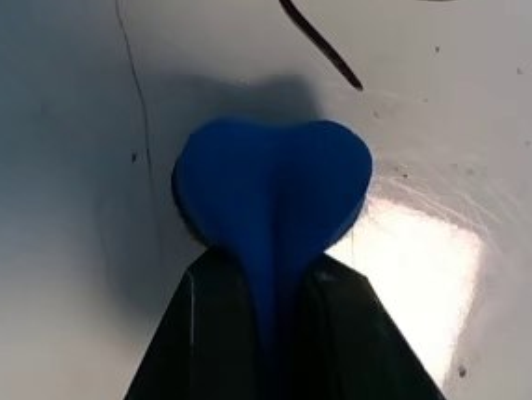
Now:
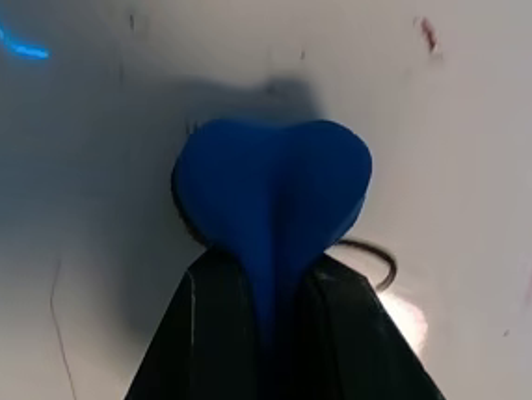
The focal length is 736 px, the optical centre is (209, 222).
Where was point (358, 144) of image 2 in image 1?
on the gripper
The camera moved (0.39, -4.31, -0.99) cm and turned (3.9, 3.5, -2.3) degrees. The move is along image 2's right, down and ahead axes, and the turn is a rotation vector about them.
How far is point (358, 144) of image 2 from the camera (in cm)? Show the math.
In image 1: it moves with the camera, so can't triangulate
Depth ≈ 12.0 cm
